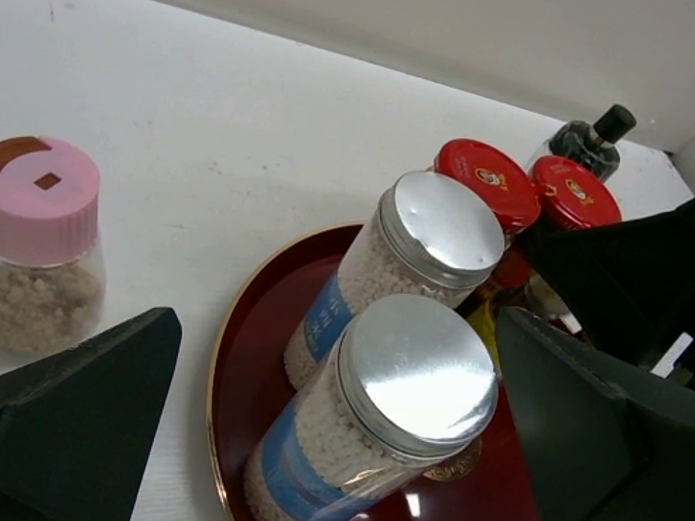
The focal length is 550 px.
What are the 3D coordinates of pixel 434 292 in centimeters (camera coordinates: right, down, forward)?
(3.8, 1.4, 24.1)

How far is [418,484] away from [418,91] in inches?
17.21

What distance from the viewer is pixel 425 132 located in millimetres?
571

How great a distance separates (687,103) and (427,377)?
0.79 m

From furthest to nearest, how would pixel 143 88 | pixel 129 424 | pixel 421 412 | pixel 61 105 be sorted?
pixel 143 88 > pixel 61 105 > pixel 421 412 > pixel 129 424

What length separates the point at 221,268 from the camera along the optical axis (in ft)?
1.20

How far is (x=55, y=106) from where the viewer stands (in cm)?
39.2

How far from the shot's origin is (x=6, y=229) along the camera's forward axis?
217 millimetres

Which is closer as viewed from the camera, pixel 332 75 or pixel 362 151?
pixel 362 151

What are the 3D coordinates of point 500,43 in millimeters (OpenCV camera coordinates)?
(184, -261, 654)

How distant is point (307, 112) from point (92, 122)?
188mm

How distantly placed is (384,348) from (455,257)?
62 millimetres

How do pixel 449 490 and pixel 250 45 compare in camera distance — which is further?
pixel 250 45

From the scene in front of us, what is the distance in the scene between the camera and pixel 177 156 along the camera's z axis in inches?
16.17

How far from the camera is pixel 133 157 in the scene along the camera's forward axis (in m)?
0.39

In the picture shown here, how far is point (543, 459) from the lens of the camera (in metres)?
0.12

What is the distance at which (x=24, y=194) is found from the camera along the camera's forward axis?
8.59 inches

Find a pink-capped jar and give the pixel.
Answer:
[36,244]
